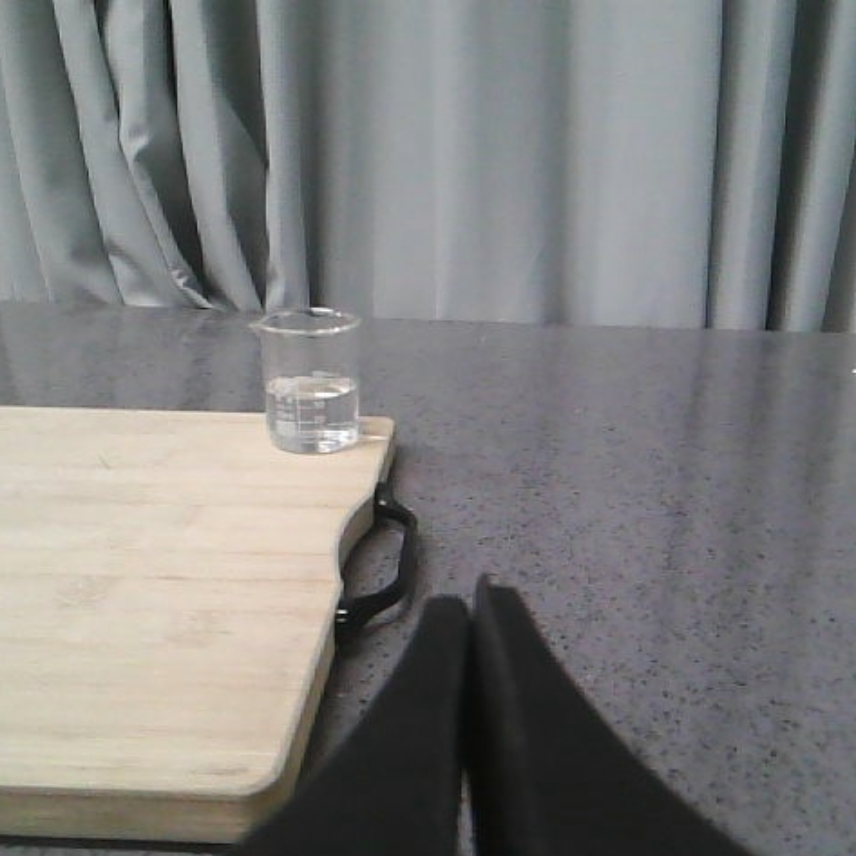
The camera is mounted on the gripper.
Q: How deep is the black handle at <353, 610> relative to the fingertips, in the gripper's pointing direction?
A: 15.8 cm
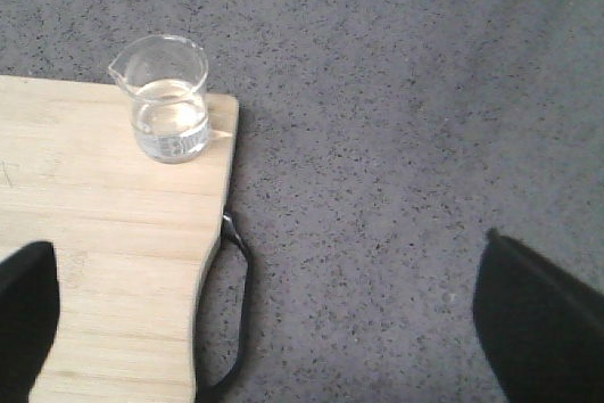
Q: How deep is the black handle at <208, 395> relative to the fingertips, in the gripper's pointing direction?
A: 9.8 cm
